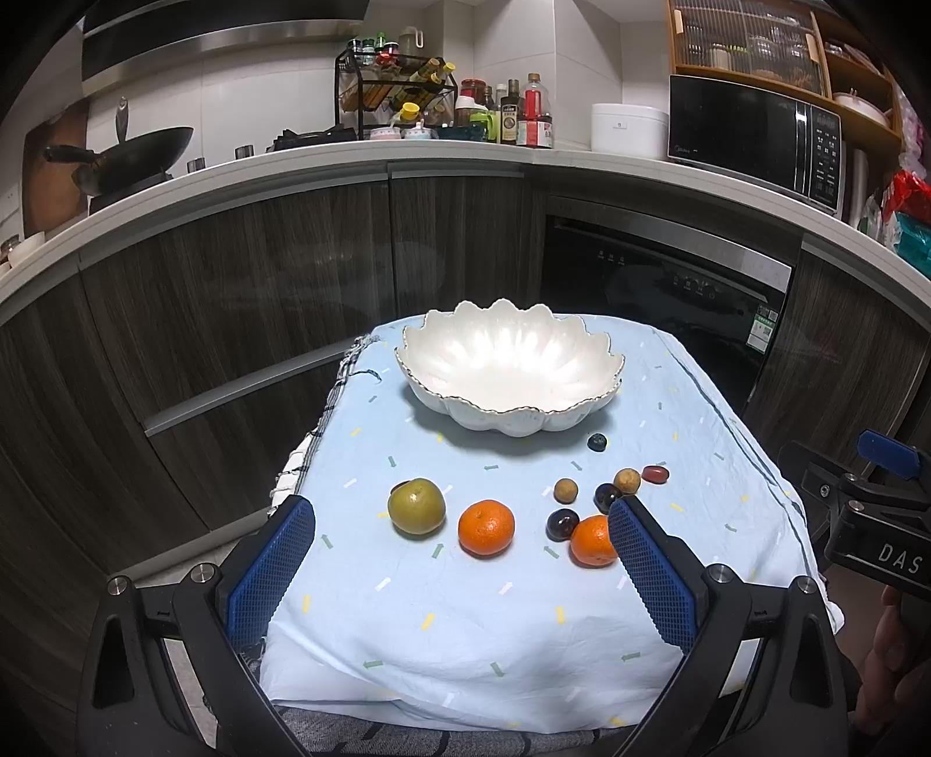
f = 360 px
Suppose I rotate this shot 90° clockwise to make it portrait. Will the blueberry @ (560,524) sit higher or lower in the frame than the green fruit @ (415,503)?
Lower
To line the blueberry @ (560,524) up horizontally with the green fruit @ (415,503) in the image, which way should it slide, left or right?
Left
